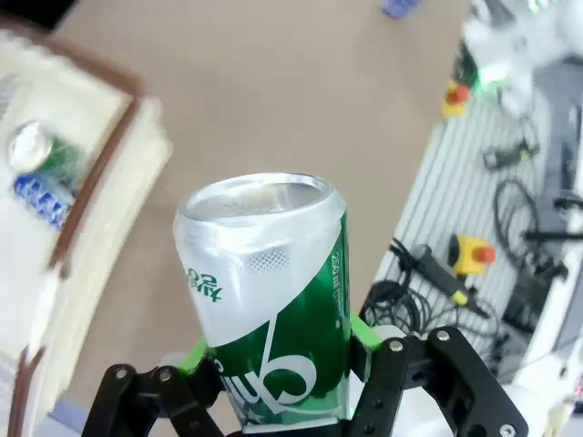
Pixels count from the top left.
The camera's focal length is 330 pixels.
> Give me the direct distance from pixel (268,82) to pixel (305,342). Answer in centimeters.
Roughly 41 cm
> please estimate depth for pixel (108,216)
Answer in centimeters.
Roughly 26 cm
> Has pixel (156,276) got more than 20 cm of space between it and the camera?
Yes
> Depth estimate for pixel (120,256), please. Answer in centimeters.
Roughly 38 cm
